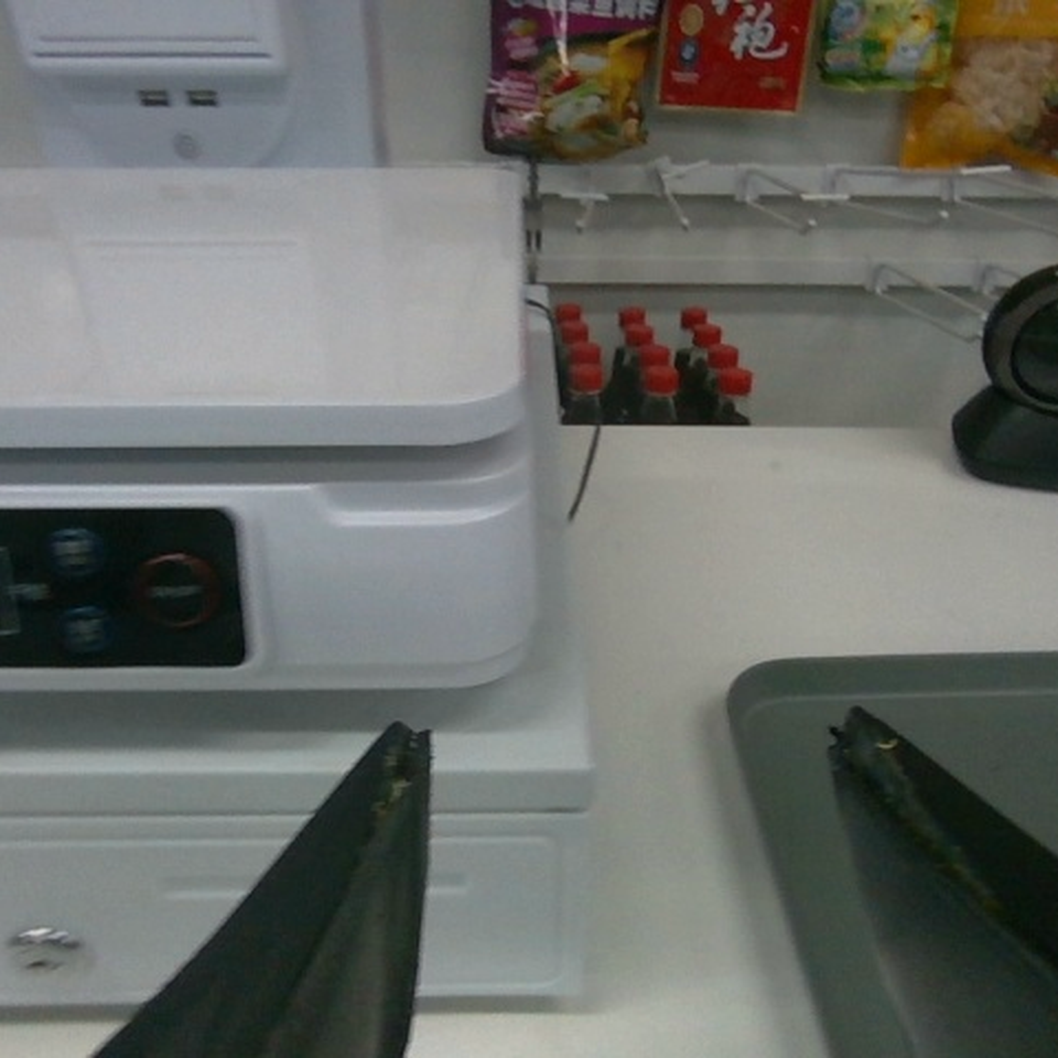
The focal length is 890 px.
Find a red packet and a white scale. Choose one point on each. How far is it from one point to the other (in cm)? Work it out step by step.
Red packet: at (730, 54), depth: about 92.0 cm
White scale: at (190, 505), depth: about 18.9 cm
Difference in the image plane: about 57.2 cm
Depth difference = 92.0 - 18.9 = 73.1 cm
Straight-line distance = sqrt(difference in the image plane^2 + depth difference^2) = sqrt(57.2^2 + 73.1^2) = 92.8 cm
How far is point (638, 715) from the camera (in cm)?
39.5
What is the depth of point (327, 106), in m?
0.51
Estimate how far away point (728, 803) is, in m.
0.35
